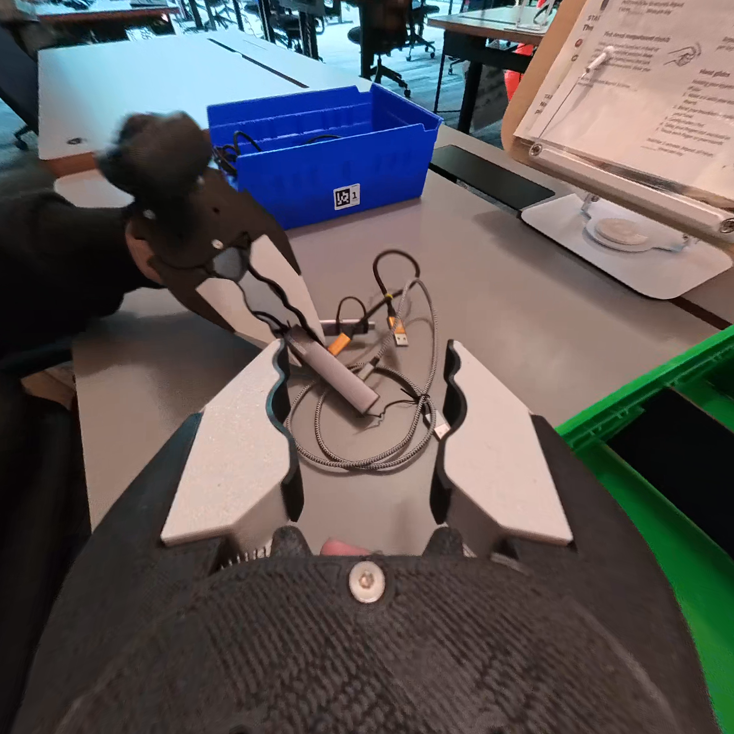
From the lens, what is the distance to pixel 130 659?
0.137ft

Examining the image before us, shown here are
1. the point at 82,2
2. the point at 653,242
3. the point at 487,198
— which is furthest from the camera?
the point at 82,2

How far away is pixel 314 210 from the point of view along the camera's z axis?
1.436 feet

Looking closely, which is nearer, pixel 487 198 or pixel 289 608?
pixel 289 608

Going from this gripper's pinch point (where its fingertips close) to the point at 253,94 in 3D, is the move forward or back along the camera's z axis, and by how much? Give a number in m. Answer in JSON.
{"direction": "forward", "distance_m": 0.610}

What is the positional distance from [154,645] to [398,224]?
0.486m

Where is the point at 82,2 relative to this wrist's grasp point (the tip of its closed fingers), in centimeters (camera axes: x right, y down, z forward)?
(-174.7, -222.0, 173.5)

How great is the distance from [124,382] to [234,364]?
102 millimetres

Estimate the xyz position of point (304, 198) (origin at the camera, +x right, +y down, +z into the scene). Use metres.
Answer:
(-0.085, -0.229, 0.417)

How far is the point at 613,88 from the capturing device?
0.994ft

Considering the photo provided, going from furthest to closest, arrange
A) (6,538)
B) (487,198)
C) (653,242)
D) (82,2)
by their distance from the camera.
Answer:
1. (82,2)
2. (487,198)
3. (653,242)
4. (6,538)

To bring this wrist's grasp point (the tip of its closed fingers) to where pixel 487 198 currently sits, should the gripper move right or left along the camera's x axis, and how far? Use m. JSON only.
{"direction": "right", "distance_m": 0.200}

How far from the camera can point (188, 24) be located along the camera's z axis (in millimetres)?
3942

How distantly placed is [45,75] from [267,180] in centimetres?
116.0

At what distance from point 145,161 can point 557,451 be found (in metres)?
0.190

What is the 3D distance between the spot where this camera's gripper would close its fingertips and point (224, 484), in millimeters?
98

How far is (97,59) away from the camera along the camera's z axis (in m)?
1.026

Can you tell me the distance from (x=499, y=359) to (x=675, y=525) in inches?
6.71

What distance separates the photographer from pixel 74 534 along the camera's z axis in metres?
0.250

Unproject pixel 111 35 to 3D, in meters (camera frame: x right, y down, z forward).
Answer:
(-1.618, -2.099, 1.949)

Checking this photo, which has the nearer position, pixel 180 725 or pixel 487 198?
pixel 180 725

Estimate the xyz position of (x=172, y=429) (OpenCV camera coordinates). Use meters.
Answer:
(-0.165, 0.053, 0.263)

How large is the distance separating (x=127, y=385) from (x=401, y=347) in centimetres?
26.4

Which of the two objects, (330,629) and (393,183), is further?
(393,183)

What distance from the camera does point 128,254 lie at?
0.253 metres

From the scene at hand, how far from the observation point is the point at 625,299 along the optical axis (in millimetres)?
356

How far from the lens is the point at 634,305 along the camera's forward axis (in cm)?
34.9
